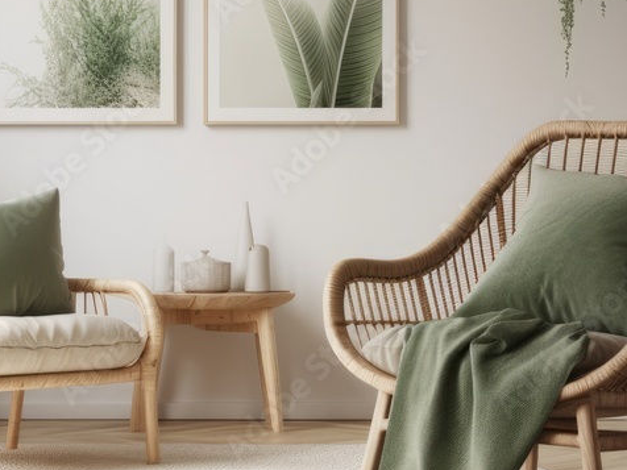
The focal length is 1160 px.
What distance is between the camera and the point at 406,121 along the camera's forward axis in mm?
4423

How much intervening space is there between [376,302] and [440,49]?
1.55 meters

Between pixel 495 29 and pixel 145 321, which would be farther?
pixel 495 29

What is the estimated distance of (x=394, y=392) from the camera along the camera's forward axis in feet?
9.19

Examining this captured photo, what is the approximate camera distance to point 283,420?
433 centimetres

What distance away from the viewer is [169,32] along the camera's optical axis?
14.1 ft

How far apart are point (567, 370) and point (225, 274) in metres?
1.68

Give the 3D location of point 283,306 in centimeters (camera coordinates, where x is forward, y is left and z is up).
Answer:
(439, 11, -27)

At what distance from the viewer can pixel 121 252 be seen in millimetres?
4328

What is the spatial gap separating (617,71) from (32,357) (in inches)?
98.6

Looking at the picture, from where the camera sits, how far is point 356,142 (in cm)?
441

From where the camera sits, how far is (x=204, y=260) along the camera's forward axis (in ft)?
13.3

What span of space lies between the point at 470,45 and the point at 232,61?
0.91m

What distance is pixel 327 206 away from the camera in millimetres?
4400

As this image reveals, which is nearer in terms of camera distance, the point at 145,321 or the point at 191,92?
the point at 145,321

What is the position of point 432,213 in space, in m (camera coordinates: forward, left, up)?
(4.44, -0.45, 0.08)

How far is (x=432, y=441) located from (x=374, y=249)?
1736mm

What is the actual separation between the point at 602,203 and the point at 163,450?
1.56 metres

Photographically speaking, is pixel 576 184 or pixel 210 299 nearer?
pixel 576 184

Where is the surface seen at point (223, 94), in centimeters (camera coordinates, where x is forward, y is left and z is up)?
(434, 34, 53)

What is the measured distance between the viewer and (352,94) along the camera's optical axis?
4.38 metres
